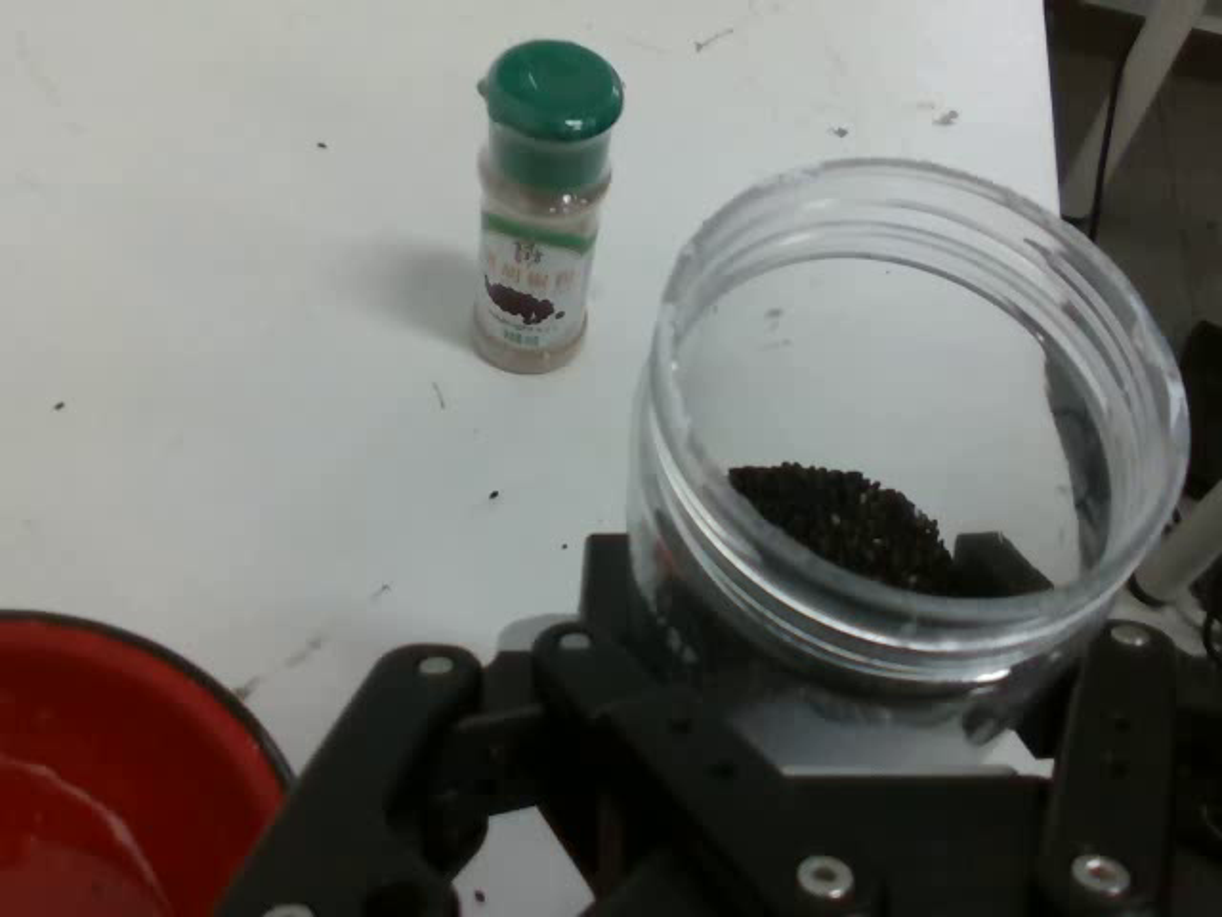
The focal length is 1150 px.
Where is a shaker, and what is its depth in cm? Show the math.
Pixel: (547, 213)
Edges: (481, 205), (600, 207)
Size in pixels = sqrt((600 - 481)**2 + (207 - 205)**2) = 119 px
Real size ~ 3.4 cm
Depth = focal length * real size / size in pixels = 1150 * 3.4 / 119 = 32.9 cm
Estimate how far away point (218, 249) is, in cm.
39.6
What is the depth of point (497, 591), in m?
0.337
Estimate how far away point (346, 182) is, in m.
0.419
